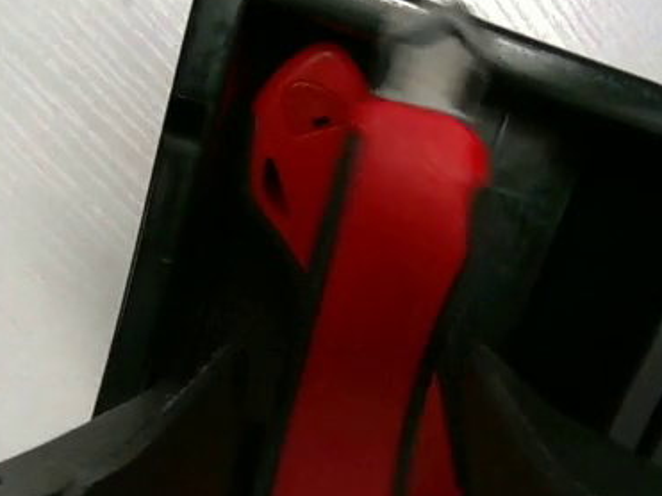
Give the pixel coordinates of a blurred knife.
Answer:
[364,347]

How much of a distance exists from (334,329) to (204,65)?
0.184ft

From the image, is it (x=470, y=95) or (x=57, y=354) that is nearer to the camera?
(x=470, y=95)

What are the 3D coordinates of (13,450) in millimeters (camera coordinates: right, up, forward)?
(-109, -70, 244)

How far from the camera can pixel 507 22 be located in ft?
0.68

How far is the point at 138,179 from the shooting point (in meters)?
0.22

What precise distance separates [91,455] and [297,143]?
0.302 feet

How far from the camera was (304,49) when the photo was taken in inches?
6.09

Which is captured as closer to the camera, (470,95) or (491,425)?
(491,425)

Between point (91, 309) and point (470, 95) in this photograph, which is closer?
point (470, 95)

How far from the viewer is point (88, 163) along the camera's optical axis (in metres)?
0.22

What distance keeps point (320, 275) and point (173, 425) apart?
0.117 ft

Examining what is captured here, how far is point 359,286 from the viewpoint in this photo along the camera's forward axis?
12.1cm

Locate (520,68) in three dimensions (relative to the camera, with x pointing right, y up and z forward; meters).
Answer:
(0.037, 0.035, 0.136)

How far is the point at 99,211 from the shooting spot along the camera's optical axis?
0.22m

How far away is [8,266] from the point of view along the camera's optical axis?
0.23 metres

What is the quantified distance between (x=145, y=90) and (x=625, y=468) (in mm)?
177

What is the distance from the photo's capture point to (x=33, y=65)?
214mm

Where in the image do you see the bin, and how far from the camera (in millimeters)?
(170, 202), 142 millimeters
